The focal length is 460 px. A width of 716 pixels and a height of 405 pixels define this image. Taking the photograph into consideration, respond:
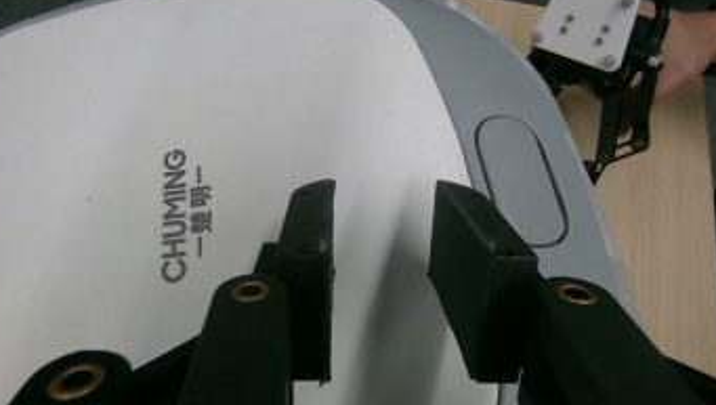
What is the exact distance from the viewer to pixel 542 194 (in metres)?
0.129

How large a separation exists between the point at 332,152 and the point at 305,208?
1.84 inches

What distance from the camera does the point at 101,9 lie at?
149 mm

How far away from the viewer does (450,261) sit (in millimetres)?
88

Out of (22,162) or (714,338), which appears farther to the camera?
(714,338)

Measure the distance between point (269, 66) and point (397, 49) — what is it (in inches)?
1.61

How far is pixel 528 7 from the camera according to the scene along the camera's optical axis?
48.0cm

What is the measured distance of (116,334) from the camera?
103 millimetres

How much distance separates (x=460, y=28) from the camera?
0.155 m

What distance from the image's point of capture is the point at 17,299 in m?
0.112

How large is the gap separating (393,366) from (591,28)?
0.268 metres

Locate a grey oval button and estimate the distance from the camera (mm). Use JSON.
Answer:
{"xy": [521, 179], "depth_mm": 130}

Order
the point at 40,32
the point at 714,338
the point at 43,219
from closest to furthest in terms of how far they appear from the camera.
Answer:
1. the point at 43,219
2. the point at 40,32
3. the point at 714,338

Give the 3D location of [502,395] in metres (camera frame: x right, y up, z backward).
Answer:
(0.029, -0.038, -0.092)

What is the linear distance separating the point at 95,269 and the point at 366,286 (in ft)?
0.233

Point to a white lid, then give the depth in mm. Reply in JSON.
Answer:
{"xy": [110, 95], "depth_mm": 135}

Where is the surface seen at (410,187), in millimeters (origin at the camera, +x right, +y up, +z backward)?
(14, 4, -126)

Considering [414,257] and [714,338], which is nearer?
[414,257]

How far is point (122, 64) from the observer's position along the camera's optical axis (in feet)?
0.460
